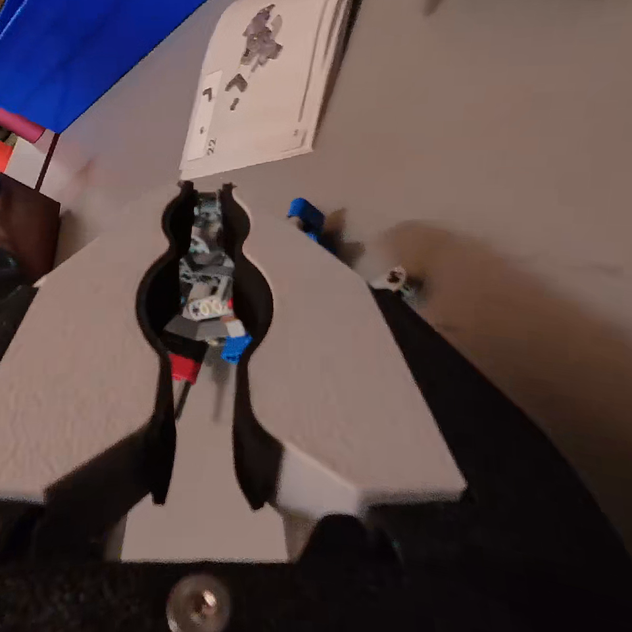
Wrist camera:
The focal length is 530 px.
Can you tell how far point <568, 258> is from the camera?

5.9in

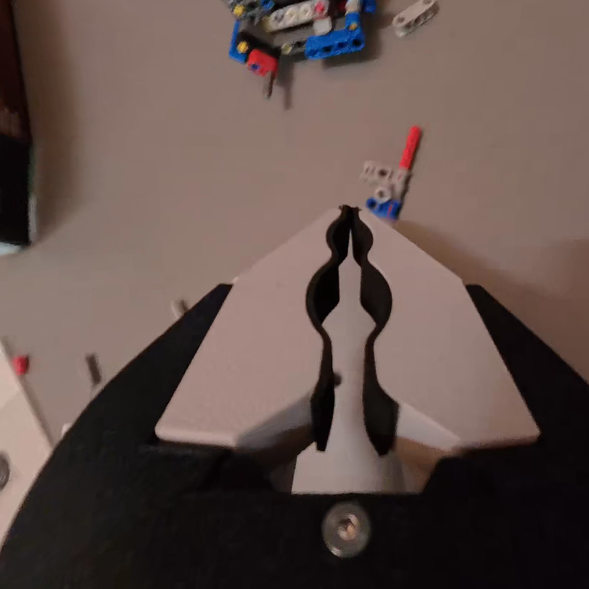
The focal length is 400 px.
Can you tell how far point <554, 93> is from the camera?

6.3in

